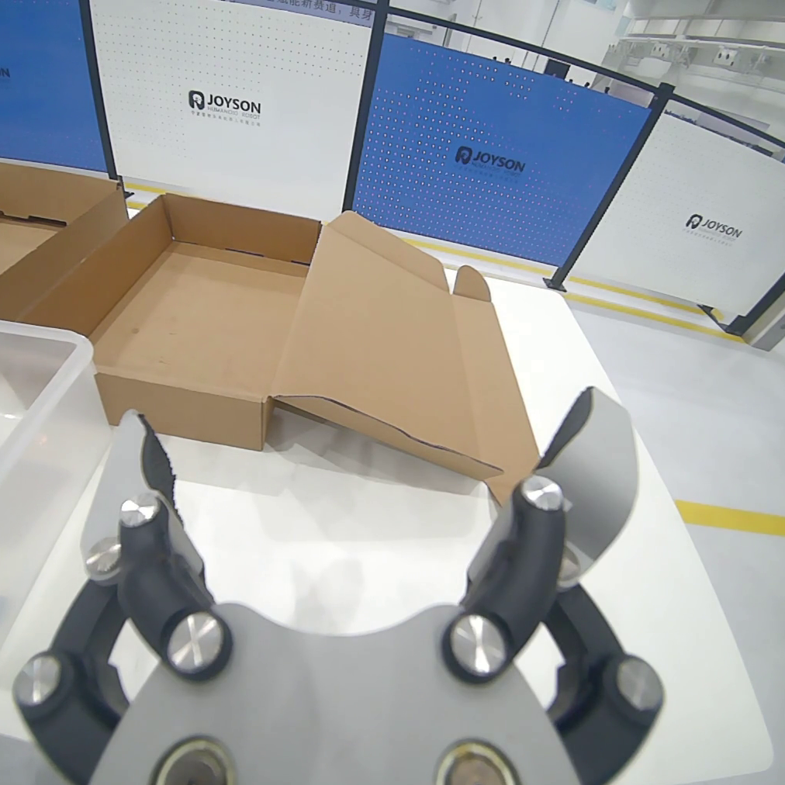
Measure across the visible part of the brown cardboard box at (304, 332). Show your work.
Actual span ≈ 48.1 cm
Edges: (59, 282), (513, 375)
Apparent span = √((513 − 59)² + (375 − 282)²) = 463 px
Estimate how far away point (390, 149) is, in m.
2.032
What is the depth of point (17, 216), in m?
0.484
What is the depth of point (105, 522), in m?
0.081
